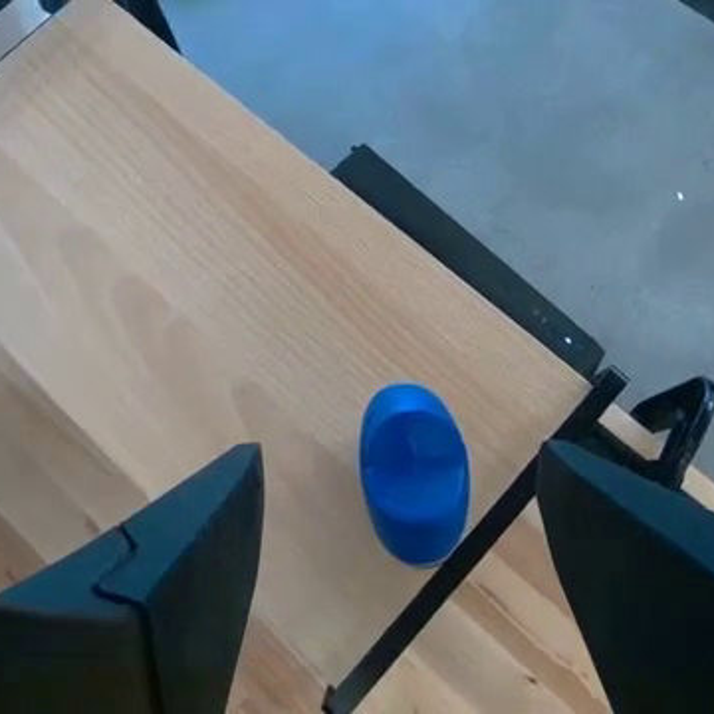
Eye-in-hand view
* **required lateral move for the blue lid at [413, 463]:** Right
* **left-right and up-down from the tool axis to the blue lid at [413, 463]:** Right: 1 cm, down: 6 cm
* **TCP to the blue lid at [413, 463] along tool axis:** 11 cm
